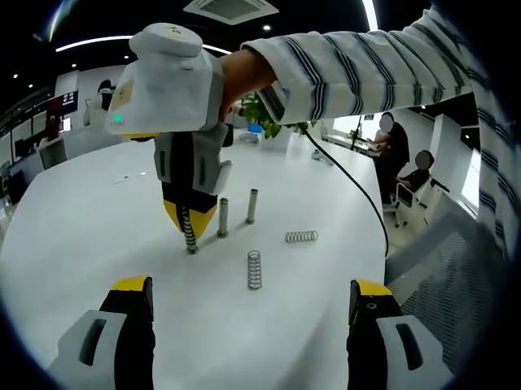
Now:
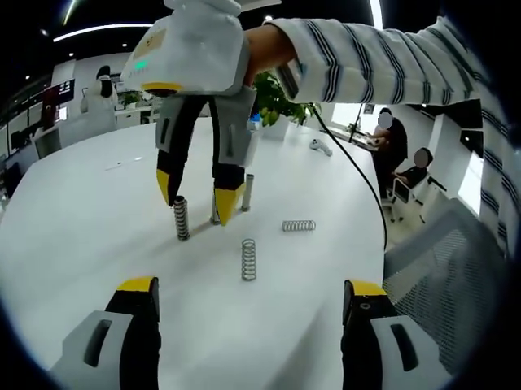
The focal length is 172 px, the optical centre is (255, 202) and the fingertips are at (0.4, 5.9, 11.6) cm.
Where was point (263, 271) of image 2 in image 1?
[268, 281]
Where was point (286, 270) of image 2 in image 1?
[291, 278]
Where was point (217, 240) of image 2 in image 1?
[224, 251]
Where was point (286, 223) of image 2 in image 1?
[290, 235]
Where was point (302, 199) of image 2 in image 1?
[305, 210]
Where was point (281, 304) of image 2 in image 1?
[286, 310]
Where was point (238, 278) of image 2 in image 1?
[244, 287]
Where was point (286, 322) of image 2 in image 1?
[292, 326]
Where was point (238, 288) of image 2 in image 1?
[244, 296]
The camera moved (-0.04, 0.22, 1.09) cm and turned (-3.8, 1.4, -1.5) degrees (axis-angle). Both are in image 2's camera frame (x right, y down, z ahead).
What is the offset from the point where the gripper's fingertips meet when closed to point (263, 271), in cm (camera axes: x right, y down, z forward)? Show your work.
In image 1: (268, 281)
Lens distortion: small
Without the rotation = (268, 281) rotated by (3.8, -1.4, 1.5) degrees = (262, 268)
Parallax in y = 268 - 271 = -3 px, too small to triangulate
Depth ≈ 18.1 cm
Right of the camera ≈ 0.8 cm
Down from the camera ≈ 7.8 cm
From the fingertips = (right, down, depth) - fingertips = (0.8, 7.8, 18.1) - (0.4, 5.9, 11.6) = (0.4, 1.9, 6.5) cm
Would the fingertips close on that exact spot? no
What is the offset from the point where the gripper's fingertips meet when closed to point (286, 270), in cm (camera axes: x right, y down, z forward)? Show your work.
In image 1: (291, 278)
Lens distortion: small
Without the rotation = (291, 278) rotated by (3.8, -1.4, 1.5) degrees = (284, 265)
Parallax in y = 265 - 270 = -5 px, too small to triangulate
Depth ≈ 18.7 cm
Right of the camera ≈ 3.6 cm
Down from the camera ≈ 7.9 cm
From the fingertips = (right, down, depth) - fingertips = (3.6, 7.9, 18.7) - (0.4, 5.9, 11.6) = (3.2, 2.0, 7.1) cm
Would the fingertips close on that exact spot? no
